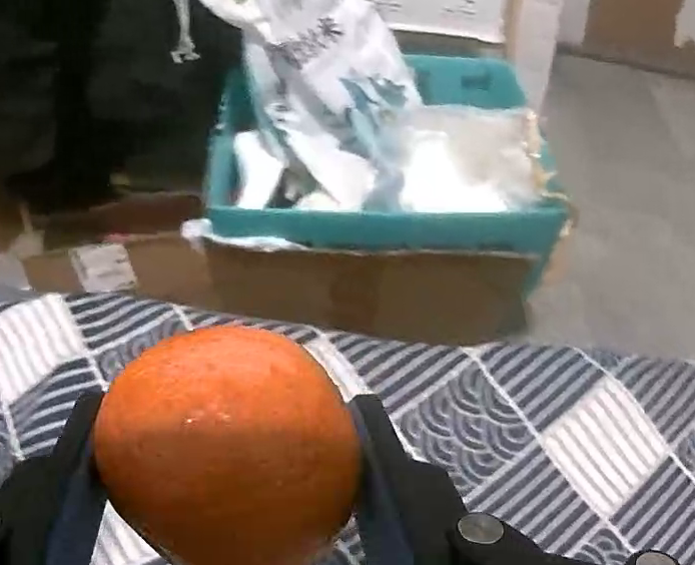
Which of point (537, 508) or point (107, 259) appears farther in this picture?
point (107, 259)

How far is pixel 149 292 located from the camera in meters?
0.81

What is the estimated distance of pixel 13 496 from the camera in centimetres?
8.0

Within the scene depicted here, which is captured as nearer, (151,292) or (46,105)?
(46,105)

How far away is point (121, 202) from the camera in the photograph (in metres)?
0.86

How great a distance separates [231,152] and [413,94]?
219 mm

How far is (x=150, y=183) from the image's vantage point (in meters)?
0.89

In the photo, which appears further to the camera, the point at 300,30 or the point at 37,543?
the point at 300,30

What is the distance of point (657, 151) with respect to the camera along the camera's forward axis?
130.2 cm

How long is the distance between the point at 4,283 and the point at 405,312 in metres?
0.68

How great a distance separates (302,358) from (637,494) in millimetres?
368

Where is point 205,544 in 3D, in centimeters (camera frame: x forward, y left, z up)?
(8.9, 2.1, -4.1)

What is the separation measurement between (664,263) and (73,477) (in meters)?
1.18

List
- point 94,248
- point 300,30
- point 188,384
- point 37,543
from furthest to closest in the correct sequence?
1. point 94,248
2. point 300,30
3. point 188,384
4. point 37,543

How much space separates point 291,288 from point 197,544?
544 millimetres

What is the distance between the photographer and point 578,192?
46.58 inches

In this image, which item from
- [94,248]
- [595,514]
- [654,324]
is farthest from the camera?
[654,324]

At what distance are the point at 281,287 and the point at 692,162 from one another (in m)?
1.14

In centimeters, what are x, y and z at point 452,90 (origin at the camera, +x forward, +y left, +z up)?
(74.0, -13.6, 23.5)

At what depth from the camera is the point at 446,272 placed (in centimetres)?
61.5

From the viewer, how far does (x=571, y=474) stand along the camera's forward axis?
0.38 meters

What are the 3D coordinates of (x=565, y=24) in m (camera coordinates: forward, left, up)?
(1.525, -0.625, 0.686)

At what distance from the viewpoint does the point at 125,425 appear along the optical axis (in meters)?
0.09
